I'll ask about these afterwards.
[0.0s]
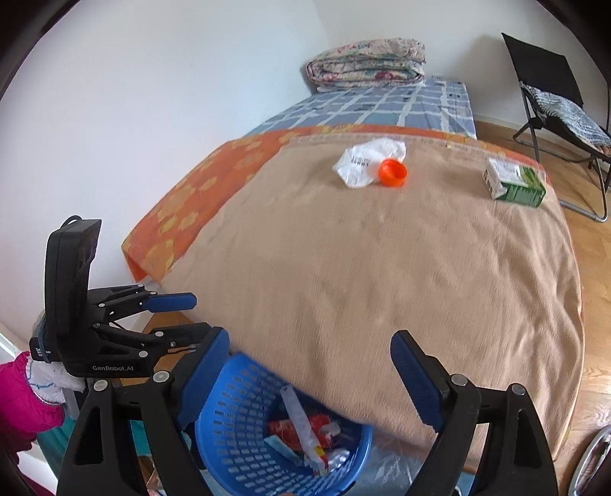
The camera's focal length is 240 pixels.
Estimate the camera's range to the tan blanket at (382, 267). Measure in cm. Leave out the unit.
27
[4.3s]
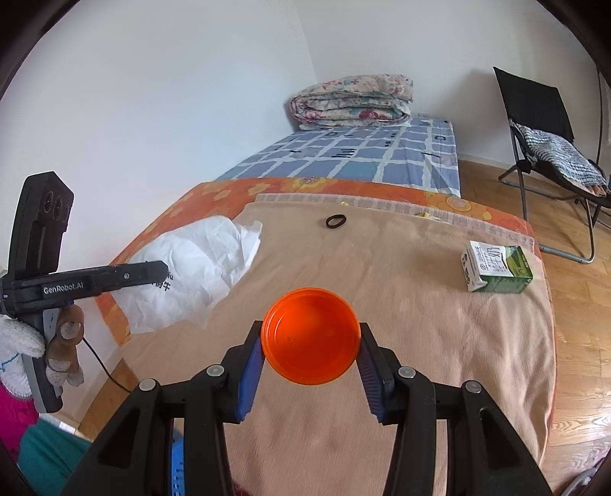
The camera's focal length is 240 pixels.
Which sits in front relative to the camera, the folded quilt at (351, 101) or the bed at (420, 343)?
bed
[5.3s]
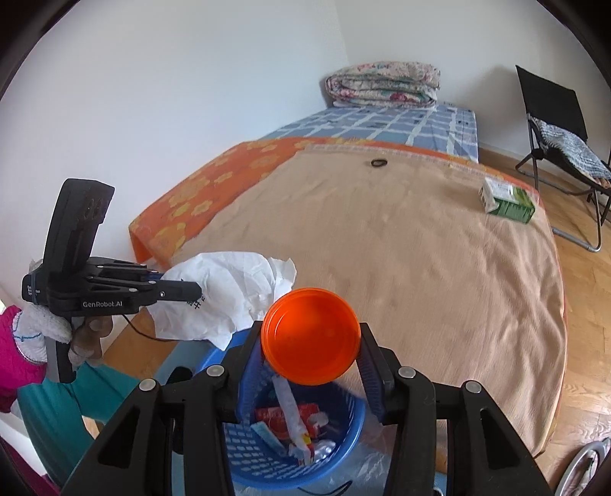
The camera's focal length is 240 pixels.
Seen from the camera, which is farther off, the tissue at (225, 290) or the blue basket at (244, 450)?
blue basket
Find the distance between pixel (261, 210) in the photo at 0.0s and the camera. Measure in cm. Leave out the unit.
42
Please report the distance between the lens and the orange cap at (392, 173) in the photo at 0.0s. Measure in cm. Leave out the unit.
35
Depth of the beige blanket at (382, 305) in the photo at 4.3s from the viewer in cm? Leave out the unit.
30
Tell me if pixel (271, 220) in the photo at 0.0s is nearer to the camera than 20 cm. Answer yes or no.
no
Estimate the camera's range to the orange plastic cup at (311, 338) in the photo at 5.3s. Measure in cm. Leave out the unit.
11
